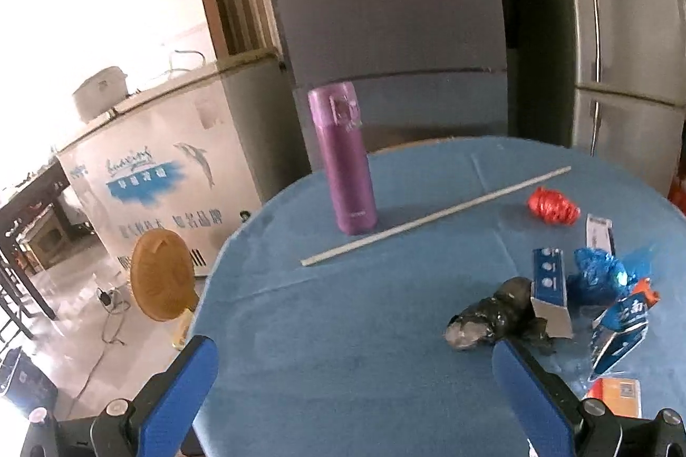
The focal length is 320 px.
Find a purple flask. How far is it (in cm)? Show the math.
Pixel: (344, 162)
Edges: (322, 164), (366, 154)
Size in the image = √((366 - 322)² + (164 - 154)²) = 45 px
Physical size ≈ 6.2 cm
Distance = focal length · physical size / size in the image = 320 · 6.2 / 45 = 44.1 cm
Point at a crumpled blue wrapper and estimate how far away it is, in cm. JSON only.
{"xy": [599, 271], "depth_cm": 27.5}
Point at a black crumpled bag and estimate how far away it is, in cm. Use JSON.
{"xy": [495, 321], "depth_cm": 27.9}
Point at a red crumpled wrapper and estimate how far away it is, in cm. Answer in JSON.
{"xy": [554, 205], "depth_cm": 41.9}
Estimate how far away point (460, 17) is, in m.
0.62
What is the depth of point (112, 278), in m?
1.63
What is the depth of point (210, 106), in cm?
90.2
